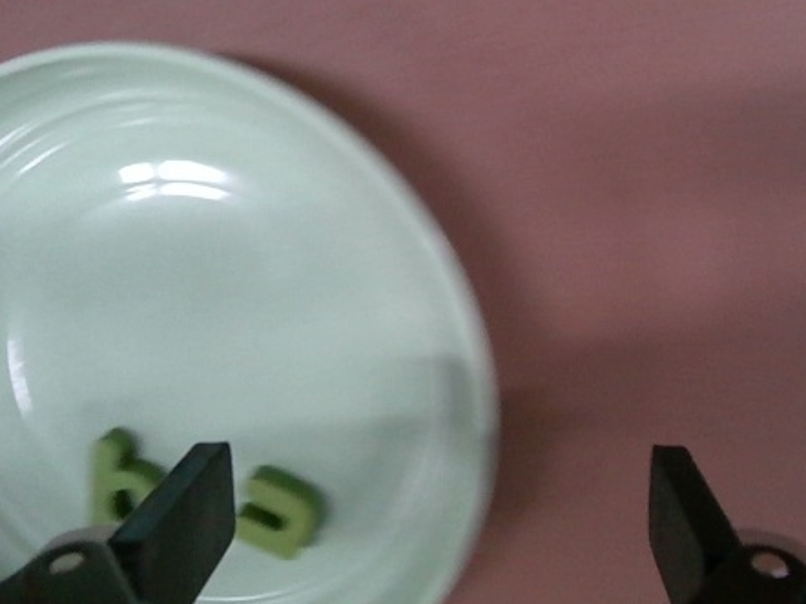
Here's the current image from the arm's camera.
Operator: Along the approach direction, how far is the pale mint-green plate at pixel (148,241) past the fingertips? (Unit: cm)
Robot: 5.4 cm.
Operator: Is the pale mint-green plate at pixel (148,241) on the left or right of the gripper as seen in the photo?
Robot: The pale mint-green plate at pixel (148,241)? left.
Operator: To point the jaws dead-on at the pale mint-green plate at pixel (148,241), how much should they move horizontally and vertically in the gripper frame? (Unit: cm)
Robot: Move 9.2 cm left and 5.0 cm up.
